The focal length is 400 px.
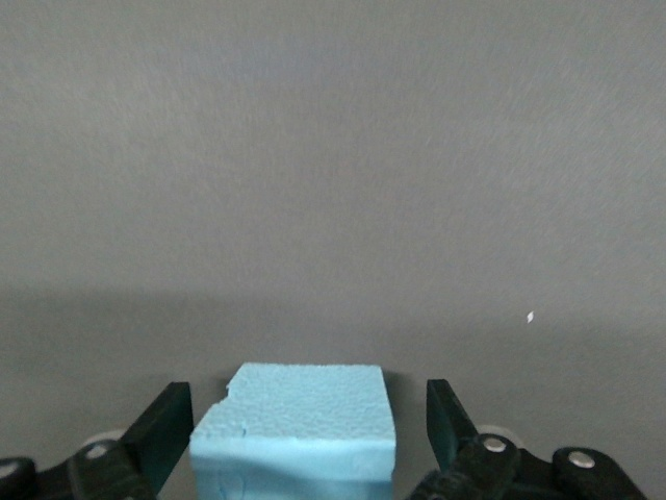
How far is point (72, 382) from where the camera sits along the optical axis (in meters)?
0.17

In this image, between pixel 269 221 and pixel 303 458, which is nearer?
pixel 303 458

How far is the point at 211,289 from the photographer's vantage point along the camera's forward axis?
16.6 cm

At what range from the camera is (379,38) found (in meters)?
0.16

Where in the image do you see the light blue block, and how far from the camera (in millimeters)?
[302,421], 125 millimeters

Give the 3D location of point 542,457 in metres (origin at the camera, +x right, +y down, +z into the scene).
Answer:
(0.086, 0.085, 0.167)

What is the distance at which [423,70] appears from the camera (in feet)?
0.52

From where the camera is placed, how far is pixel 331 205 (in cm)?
16.2

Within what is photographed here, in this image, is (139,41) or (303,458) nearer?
(303,458)

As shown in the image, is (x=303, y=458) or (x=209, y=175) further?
(x=209, y=175)

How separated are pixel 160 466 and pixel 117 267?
8.3 centimetres

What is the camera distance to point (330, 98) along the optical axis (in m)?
0.16

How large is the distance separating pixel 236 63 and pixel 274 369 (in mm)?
124

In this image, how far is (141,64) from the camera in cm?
16.1

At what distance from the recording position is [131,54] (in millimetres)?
161

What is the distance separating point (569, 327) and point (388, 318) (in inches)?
2.89

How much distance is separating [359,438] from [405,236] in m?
0.08

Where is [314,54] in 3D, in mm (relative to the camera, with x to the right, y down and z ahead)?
(-8, -79, 159)
